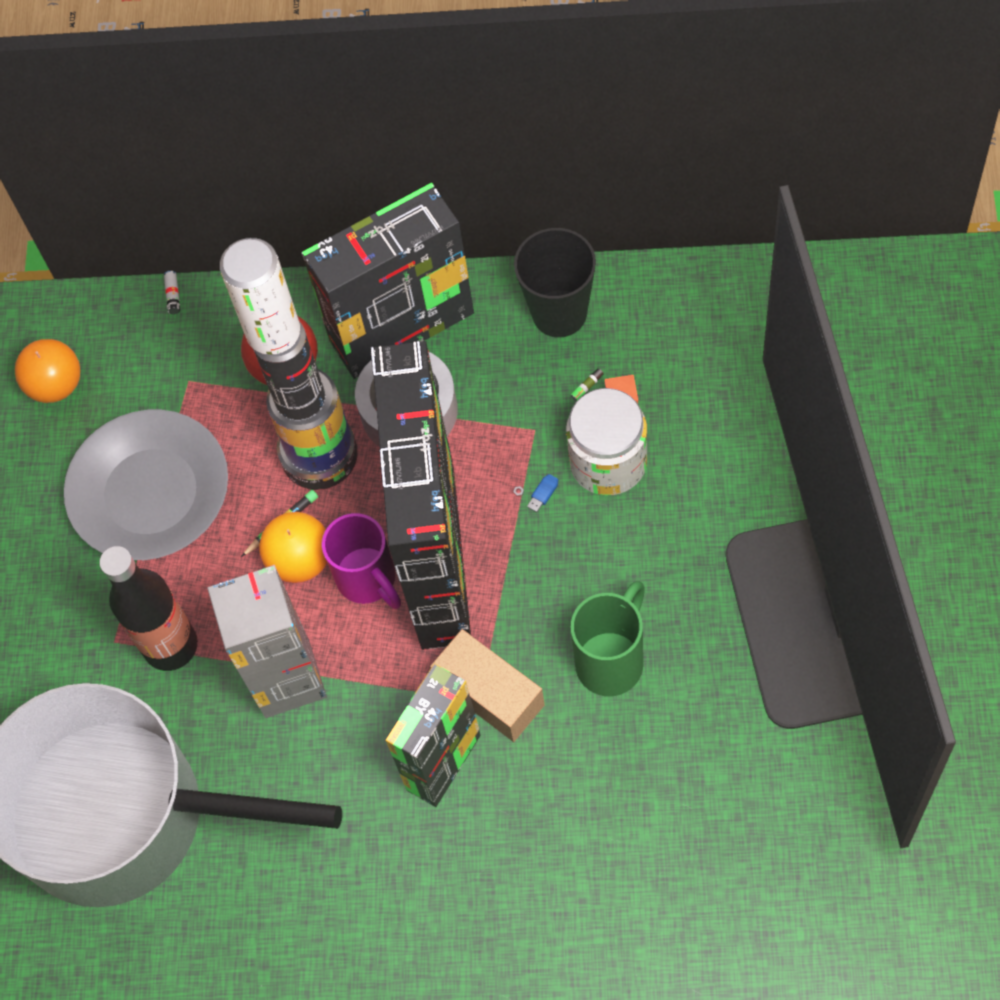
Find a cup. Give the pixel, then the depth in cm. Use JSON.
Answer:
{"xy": [556, 275], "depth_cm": 221.7}

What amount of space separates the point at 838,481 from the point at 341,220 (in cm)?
97.0

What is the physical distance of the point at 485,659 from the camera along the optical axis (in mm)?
2011

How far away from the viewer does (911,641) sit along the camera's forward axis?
5.334ft

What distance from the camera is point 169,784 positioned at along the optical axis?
80.08 inches

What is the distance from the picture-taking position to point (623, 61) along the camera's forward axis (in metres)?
2.26

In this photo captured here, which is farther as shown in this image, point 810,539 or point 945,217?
point 945,217

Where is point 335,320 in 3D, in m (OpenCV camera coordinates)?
(-0.174, -0.190, 2.098)

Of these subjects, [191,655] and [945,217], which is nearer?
[191,655]

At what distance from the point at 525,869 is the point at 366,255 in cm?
64.7

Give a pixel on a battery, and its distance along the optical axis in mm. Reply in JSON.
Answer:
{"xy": [587, 384], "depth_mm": 2181}

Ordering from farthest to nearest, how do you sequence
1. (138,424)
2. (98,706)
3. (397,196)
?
(397,196)
(138,424)
(98,706)

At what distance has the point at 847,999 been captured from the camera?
190.0cm

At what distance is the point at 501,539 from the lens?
6.965 ft

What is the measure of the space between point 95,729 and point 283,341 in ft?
1.56

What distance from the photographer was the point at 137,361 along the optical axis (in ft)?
7.37

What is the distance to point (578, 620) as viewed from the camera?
78.18 inches

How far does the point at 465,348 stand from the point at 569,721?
0.45 m

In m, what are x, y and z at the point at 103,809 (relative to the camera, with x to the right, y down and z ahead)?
(-0.405, 0.316, 2.028)
